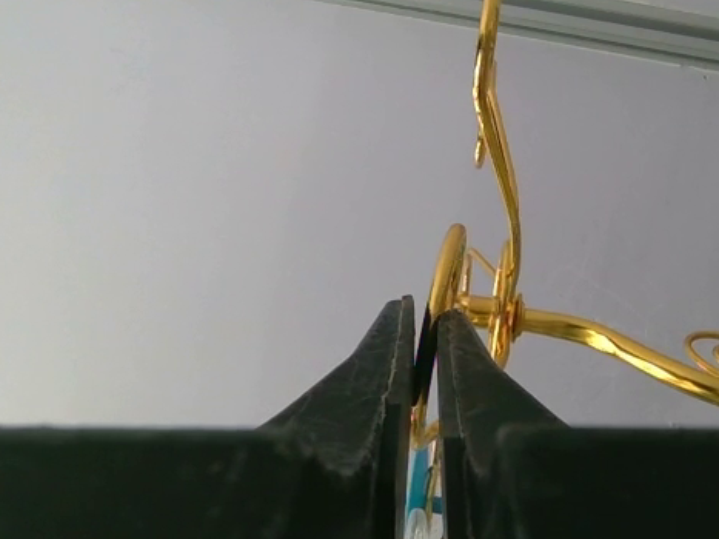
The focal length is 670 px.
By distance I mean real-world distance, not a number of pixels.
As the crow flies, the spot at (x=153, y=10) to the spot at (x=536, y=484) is 61.9 cm.
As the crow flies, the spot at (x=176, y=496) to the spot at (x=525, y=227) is 51.0 cm.
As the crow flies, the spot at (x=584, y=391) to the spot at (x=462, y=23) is 31.2 cm.
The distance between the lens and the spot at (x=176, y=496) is 3.4 cm.
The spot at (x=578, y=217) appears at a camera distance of 51.5 cm.
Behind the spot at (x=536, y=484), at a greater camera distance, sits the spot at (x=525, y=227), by 48.9 cm.
